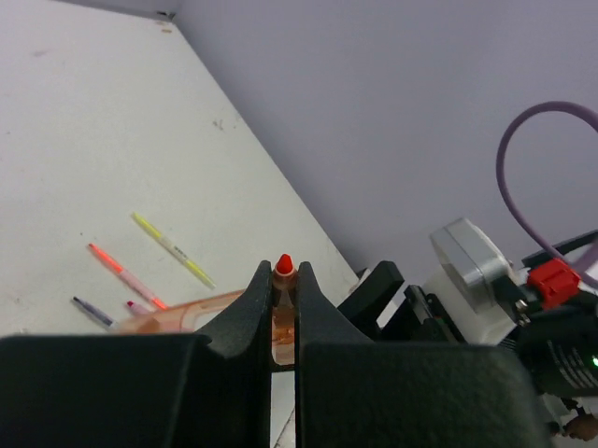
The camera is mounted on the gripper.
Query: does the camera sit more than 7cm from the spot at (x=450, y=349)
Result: no
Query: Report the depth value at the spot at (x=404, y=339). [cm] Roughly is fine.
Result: Its depth is about 26cm.
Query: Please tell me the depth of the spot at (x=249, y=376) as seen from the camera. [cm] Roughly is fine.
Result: Approximately 8cm.
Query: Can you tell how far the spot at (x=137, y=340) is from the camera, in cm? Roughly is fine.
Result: About 3cm from the camera.
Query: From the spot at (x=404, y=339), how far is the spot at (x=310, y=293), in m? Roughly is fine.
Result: Roughly 0.18m in a straight line.
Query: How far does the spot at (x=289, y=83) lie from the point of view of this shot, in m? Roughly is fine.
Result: 0.78m, roughly.
